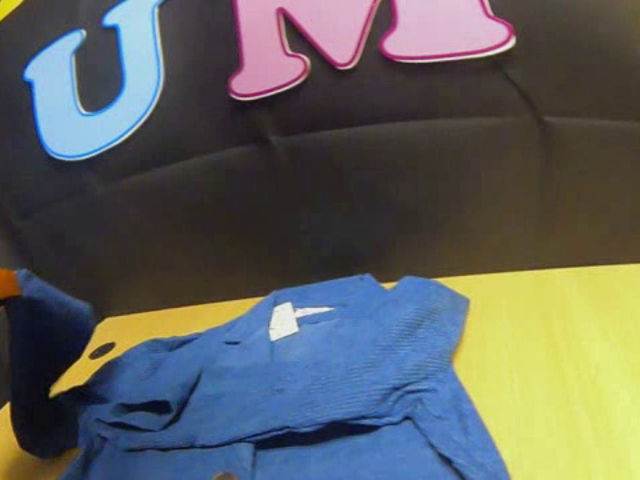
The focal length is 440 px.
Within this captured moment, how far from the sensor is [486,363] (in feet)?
1.140

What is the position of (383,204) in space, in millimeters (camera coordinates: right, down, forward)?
(81, -53, 558)

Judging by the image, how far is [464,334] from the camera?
1.343 ft

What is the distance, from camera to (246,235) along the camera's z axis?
0.644m

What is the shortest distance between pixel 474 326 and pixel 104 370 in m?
0.479

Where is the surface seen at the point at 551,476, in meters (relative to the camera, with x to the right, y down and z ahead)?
(0.138, 0.163, 0.195)

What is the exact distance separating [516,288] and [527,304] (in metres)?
0.051

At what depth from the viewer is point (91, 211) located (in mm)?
702

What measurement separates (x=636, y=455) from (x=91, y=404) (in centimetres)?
54.7

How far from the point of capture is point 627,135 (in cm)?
40.9

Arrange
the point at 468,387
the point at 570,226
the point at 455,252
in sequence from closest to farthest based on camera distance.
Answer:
the point at 468,387 < the point at 570,226 < the point at 455,252

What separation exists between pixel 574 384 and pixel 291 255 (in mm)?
446

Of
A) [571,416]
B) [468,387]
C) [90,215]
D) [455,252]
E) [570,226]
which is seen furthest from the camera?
[90,215]

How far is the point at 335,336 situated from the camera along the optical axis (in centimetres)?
46.0

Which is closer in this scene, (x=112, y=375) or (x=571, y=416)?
(x=571, y=416)

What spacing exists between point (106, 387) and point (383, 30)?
578 millimetres

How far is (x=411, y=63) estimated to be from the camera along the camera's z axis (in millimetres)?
466

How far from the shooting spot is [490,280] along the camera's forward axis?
52.8 cm

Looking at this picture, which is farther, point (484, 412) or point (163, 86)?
point (163, 86)

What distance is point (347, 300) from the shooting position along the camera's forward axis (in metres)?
0.541

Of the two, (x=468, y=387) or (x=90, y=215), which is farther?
(x=90, y=215)

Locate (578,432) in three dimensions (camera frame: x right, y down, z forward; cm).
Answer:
(17.4, 14.6, 22.4)

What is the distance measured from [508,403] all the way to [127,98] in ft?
2.253
